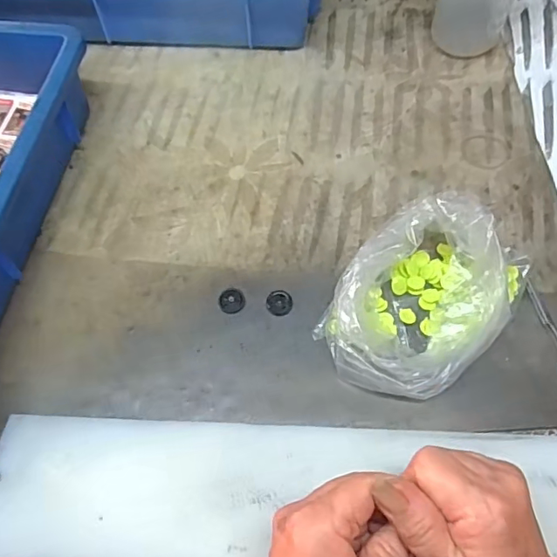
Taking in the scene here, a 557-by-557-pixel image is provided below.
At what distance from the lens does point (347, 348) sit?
0.35 metres

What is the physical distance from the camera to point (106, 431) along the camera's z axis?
13.58 inches

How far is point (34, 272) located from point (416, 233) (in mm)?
302

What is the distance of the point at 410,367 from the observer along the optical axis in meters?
0.35

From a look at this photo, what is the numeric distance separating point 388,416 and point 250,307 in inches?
5.10

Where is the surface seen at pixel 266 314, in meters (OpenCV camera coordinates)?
(-0.009, 0.028, 0.393)

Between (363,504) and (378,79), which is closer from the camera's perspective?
(363,504)

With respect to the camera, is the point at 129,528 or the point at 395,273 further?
the point at 395,273

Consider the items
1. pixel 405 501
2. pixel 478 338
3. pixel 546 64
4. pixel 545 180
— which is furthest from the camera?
pixel 546 64

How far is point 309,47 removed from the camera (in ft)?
1.76

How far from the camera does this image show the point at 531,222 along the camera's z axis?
16.84 inches

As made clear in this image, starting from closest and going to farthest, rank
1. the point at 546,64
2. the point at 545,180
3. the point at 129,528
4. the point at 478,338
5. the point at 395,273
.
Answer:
the point at 129,528 < the point at 478,338 < the point at 395,273 < the point at 545,180 < the point at 546,64

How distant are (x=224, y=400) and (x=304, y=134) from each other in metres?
0.26

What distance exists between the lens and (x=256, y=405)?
13.98 inches

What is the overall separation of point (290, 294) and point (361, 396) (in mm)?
96

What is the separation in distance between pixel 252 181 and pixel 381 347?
194mm

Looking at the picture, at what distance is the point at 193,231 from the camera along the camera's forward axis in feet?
1.42

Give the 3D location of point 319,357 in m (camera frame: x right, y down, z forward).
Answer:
(0.030, 0.059, 0.376)

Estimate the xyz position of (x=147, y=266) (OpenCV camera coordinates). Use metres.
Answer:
(-0.108, -0.009, 0.419)

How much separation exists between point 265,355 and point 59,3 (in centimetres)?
38.8

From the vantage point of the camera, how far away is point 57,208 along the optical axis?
1.456ft

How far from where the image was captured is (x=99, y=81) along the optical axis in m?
0.52
